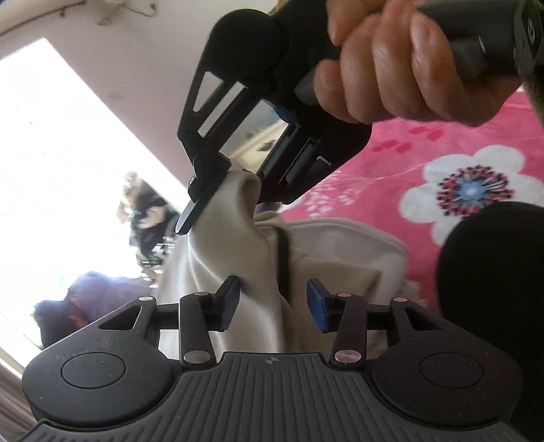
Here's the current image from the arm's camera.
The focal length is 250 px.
Checking: how far is the pink floral bedspread @ (424, 163) from my camera right now? Tell me briefly. Close to 39.9 cm.
Checking: how far is the spot at (366, 313) from my camera right now? Tell me briefly. Close to 8.4 cm.
Checking: how far is the spot at (72, 238) from my camera right now? Tell me briefly. Close to 222.0 cm.
Checking: how far is the spot at (416, 264) from my camera right now? Tell me briefly. Close to 28.3 cm.
